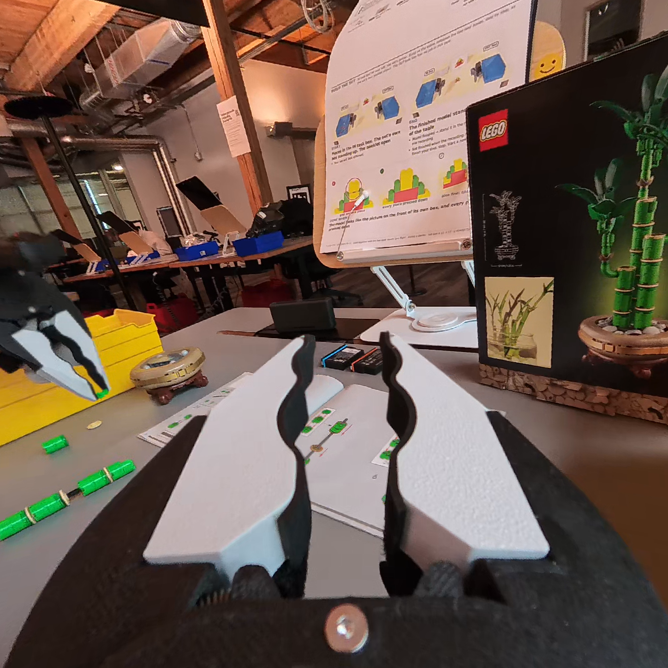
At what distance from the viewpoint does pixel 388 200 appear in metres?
0.517

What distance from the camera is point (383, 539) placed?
23.5 cm

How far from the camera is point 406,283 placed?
158.62 inches

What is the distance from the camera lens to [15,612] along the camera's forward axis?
250 mm

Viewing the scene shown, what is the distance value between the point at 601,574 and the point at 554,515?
11 millimetres

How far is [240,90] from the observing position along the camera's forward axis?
359.4cm

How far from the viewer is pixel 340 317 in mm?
769

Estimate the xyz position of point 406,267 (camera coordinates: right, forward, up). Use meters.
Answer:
(0.971, 4.847, 0.819)

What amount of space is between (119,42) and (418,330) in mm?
6679

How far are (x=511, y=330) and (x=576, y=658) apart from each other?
344mm

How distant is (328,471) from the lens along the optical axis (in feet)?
1.033

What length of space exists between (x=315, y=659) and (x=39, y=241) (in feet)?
1.439

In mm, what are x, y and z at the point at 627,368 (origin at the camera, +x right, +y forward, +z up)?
(239, 285, -29)

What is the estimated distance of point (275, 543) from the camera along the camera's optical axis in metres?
0.067

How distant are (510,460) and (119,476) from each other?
1.356ft

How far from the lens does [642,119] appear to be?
0.794 ft

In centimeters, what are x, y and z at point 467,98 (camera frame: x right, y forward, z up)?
(15.6, 44.4, 26.4)
